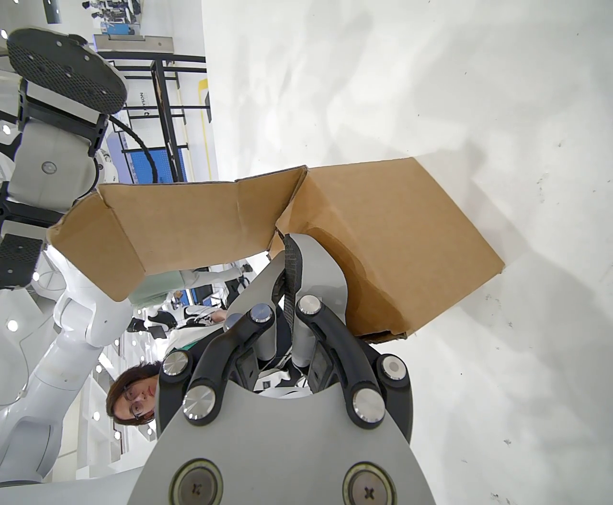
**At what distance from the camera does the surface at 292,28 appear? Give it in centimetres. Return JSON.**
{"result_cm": 19.5}

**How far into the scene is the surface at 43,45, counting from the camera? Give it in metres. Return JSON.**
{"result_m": 0.101}

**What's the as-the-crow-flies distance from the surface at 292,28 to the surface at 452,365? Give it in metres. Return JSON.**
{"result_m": 0.305}

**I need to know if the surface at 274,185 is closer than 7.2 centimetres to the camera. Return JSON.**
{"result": false}

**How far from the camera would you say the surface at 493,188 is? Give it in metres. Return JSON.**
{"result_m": 0.104}

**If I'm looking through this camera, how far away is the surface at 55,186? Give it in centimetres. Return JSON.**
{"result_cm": 15.7}

